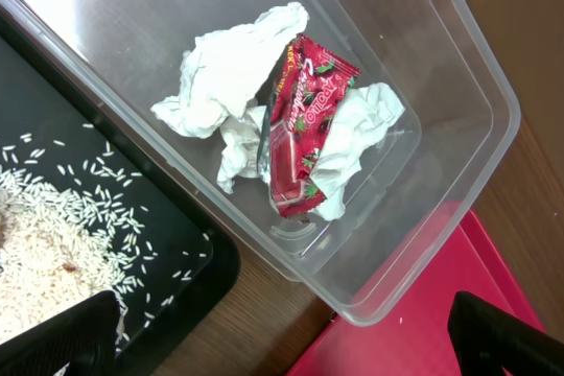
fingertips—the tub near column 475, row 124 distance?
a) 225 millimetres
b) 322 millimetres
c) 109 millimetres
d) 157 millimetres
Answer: a
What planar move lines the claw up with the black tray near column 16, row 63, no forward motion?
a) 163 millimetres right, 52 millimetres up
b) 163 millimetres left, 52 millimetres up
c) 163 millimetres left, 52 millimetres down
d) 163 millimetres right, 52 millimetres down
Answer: b
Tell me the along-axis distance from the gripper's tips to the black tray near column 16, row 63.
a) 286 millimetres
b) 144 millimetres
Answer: b
